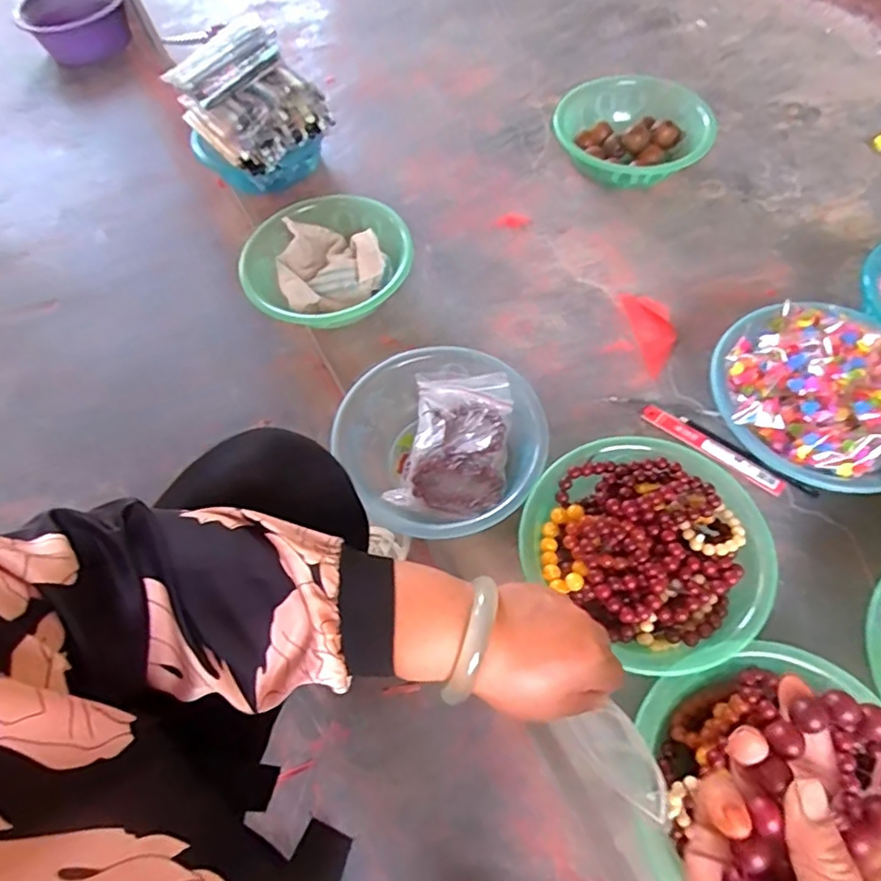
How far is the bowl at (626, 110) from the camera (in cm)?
92.0
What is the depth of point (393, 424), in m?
0.644
